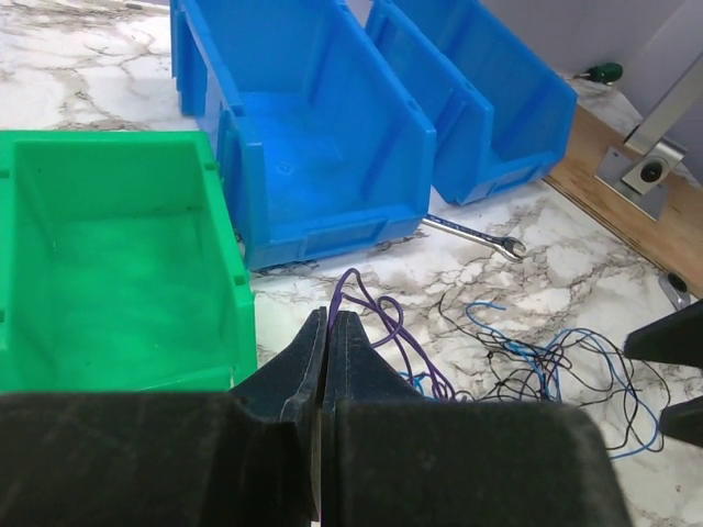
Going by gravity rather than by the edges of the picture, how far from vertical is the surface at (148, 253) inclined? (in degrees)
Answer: 90
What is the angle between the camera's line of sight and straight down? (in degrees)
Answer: 38
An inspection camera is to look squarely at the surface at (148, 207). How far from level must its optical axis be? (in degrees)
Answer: 1
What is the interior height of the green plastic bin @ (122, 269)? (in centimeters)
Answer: 7.6
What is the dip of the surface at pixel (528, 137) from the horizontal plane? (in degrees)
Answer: 90
